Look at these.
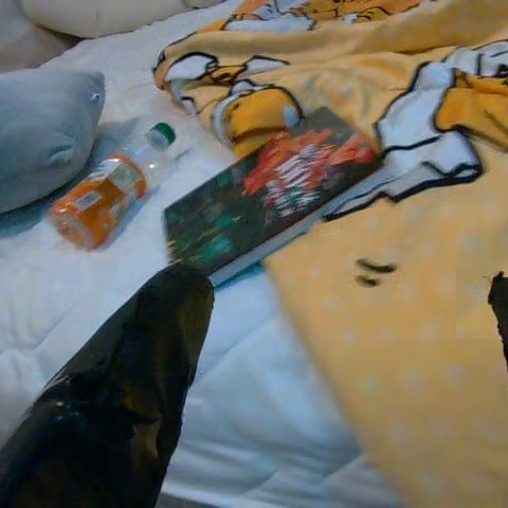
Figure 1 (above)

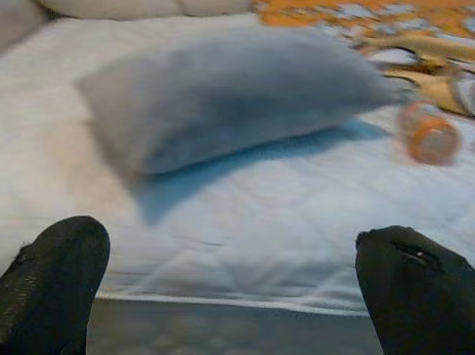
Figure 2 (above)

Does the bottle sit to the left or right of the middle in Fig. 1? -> left
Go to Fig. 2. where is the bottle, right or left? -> right
